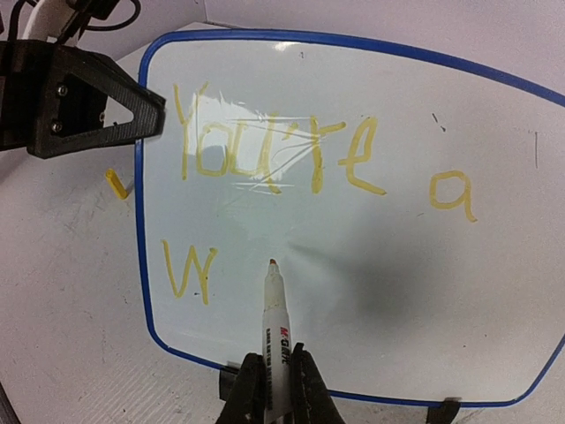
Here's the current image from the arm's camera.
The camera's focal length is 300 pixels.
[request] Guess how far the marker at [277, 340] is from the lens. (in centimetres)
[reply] 9.4
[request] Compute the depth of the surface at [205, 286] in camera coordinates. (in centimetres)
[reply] 17.6
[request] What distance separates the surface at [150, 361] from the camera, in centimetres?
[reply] 22.2
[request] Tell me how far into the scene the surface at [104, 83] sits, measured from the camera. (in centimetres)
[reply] 13.3
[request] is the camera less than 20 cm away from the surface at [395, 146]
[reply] Yes
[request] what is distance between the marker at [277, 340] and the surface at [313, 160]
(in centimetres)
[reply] 8.3
